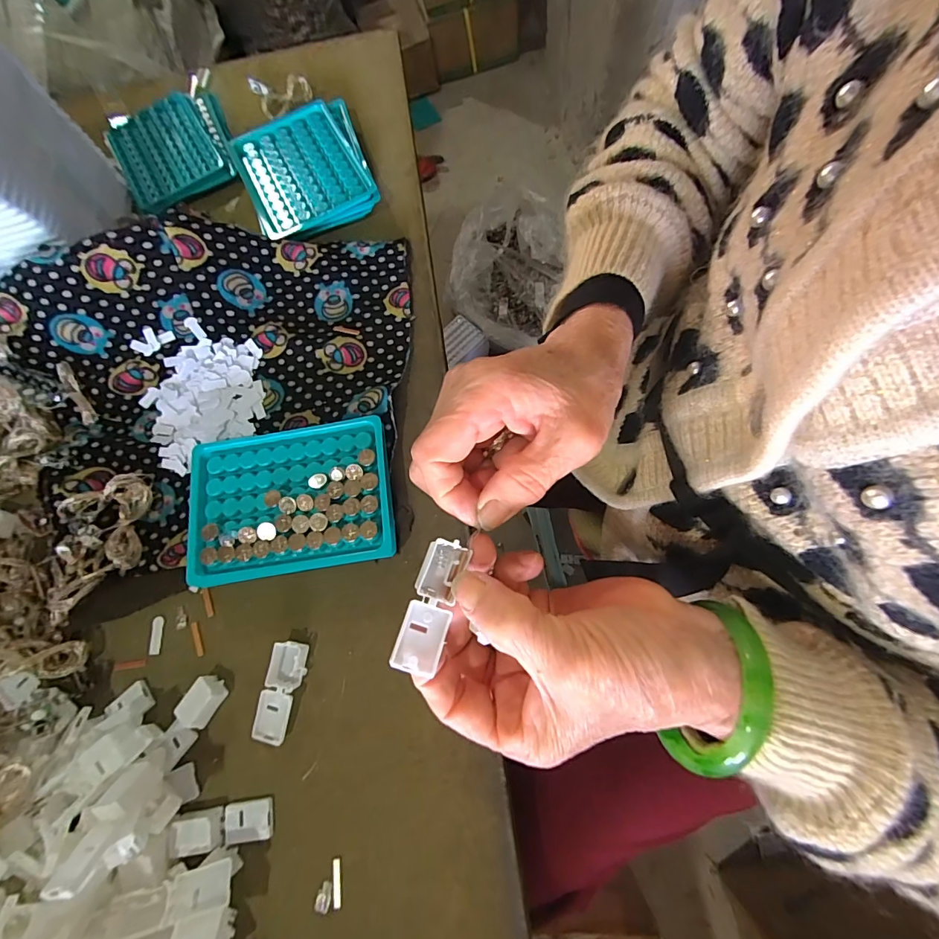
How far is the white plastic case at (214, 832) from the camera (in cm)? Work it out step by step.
Opposite edges: (168, 840), (274, 816)
True size ≈ 6.2 cm
Apparent size = sqrt((274 - 168)^2 + (840 - 816)^2) = 109 px
Focal length ≈ 430 px
Depth = focal length * true size / apparent size = 430 * 6.2 / 109 = 24.5 cm
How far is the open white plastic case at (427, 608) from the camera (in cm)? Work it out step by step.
Opposite edges: (474, 532), (424, 682)
True size ≈ 6.9 cm
Apparent size = sqrt((474 - 424)^2 + (682 - 532)^2) = 158 px
Depth = focal length * true size / apparent size = 430 * 6.9 / 158 = 18.8 cm
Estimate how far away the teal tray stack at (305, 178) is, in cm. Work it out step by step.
Opposite edges: (286, 114), (331, 230)
True size ≈ 10.9 cm
Apparent size = sqrt((331 - 286)^2 + (230 - 114)^2) = 124 px
Depth = focal length * true size / apparent size = 430 * 10.9 / 124 = 37.8 cm
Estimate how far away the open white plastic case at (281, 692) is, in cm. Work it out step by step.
Opposite edges: (296, 641), (267, 745)
True size ≈ 6.6 cm
Apparent size = sqrt((296 - 267)^2 + (745 - 641)^2) = 108 px
Depth = focal length * true size / apparent size = 430 * 6.6 / 108 = 26.3 cm
